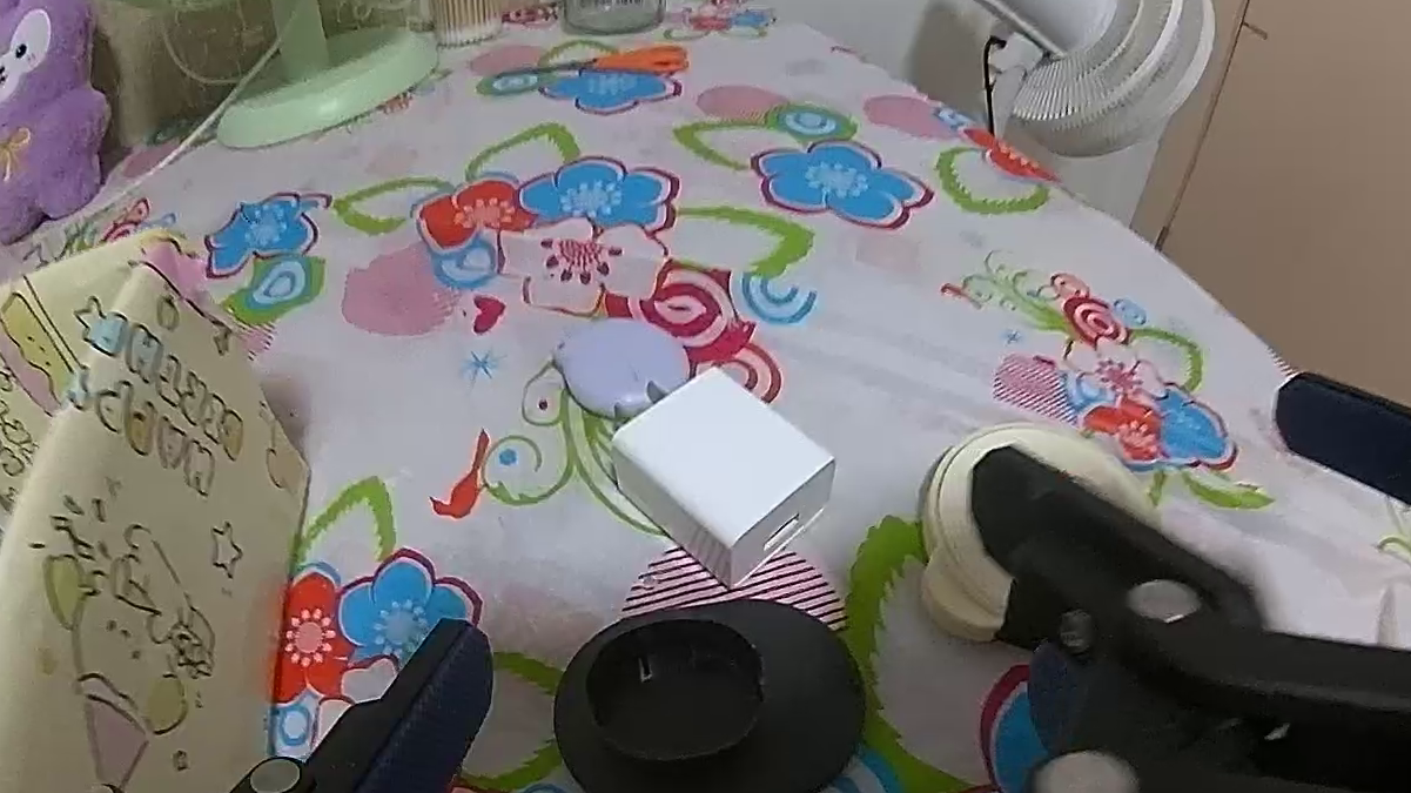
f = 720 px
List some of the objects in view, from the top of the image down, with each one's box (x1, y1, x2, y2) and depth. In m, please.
1. orange scissors: [585, 43, 688, 76], 0.426 m
2. light purple round object: [555, 318, 691, 419], 0.221 m
3. white power adapter: [612, 368, 834, 587], 0.180 m

